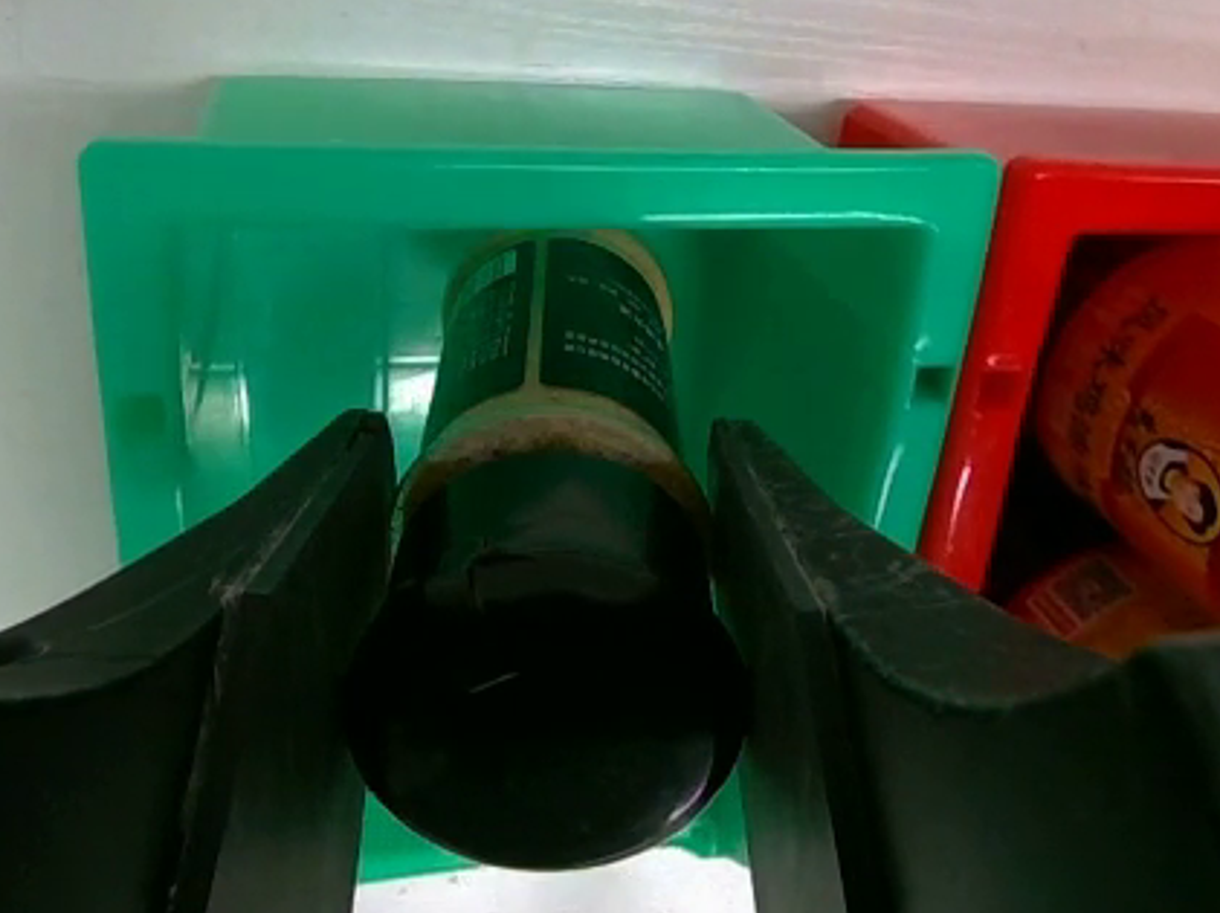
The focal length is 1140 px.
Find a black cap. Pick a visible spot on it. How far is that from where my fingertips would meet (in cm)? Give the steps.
Where the fingertips would meet: at (560, 438), depth ≈ 14.9 cm
Black cap: at (549, 676), depth ≈ 10.9 cm
Ahead = object depth - fingertip depth = 10.9 - 14.9 = -4.0 cm
Right of the fingertips ≈ 0.0 cm
Down from the fingertips ≈ 1.9 cm
Straight-line distance = √(ahead² + right² + down²) = √((-4.0)² + 0.0² + 1.9²) = 4.4 cm
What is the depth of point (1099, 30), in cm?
23.6
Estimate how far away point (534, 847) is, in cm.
11.4
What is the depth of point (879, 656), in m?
0.072
